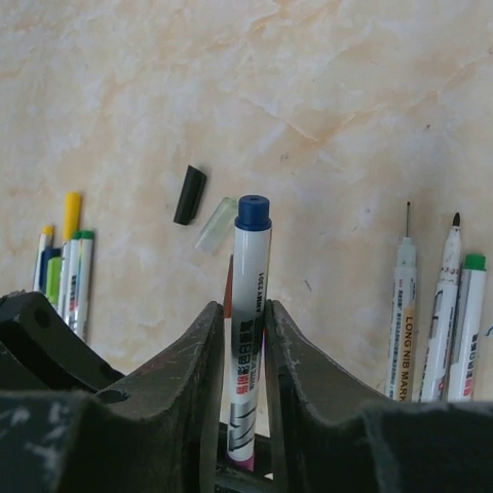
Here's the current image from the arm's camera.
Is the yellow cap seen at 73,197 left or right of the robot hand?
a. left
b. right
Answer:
a.
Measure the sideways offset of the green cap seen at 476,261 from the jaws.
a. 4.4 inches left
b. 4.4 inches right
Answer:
b.
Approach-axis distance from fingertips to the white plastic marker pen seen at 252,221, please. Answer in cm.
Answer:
1.2 centimeters.
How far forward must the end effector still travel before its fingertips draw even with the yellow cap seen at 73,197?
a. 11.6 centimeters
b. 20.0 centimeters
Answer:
b.
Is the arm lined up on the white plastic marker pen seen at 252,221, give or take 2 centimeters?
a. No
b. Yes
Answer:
a.
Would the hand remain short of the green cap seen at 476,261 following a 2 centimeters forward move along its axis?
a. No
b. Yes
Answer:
b.
